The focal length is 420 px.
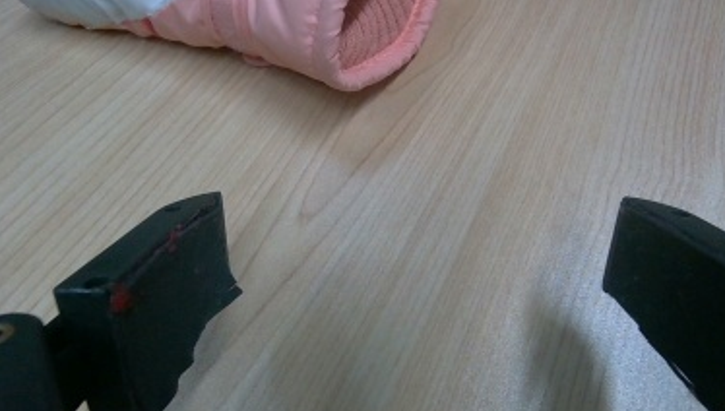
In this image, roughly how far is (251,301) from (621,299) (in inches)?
3.55

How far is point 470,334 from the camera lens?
4.13 inches

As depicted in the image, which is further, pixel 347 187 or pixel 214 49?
pixel 214 49

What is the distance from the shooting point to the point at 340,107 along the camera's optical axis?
0.500 ft

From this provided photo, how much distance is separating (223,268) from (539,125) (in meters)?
0.109

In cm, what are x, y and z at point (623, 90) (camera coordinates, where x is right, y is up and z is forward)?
(9.1, 4.0, 14.3)

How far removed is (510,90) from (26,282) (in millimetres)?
168

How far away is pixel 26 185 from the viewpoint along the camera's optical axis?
15.0cm

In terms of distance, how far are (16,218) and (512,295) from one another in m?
0.159

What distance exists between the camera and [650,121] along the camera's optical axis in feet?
0.439

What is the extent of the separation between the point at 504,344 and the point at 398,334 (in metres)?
0.026

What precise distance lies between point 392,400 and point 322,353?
2.1cm

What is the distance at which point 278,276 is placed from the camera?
11.9 cm

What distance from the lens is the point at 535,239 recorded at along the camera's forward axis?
0.116 metres

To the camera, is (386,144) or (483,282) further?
(386,144)

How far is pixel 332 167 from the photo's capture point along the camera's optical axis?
138mm

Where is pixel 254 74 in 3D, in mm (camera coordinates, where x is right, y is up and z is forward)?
(-43, 52, 168)

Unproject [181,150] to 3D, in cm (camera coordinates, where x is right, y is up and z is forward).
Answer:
(-6.4, 2.0, 15.0)

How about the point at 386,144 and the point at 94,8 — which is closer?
the point at 386,144

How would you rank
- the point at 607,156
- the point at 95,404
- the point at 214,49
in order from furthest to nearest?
the point at 214,49 > the point at 607,156 > the point at 95,404

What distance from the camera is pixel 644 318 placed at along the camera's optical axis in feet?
0.258

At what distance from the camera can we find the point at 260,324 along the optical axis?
113 mm

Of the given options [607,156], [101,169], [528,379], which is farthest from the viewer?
[101,169]
